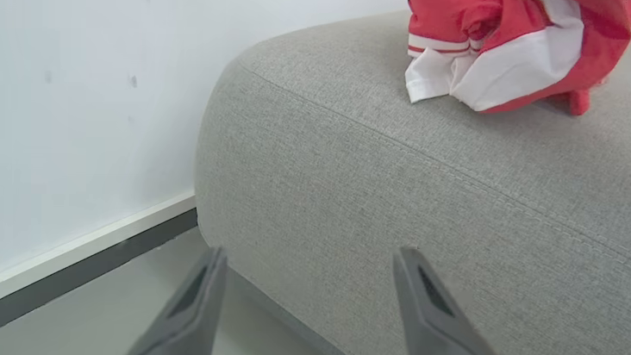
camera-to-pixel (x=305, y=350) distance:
508 mm
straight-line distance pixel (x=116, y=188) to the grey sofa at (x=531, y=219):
466 mm
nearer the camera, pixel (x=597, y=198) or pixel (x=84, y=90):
pixel (x=597, y=198)
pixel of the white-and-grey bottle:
no white-and-grey bottle visible
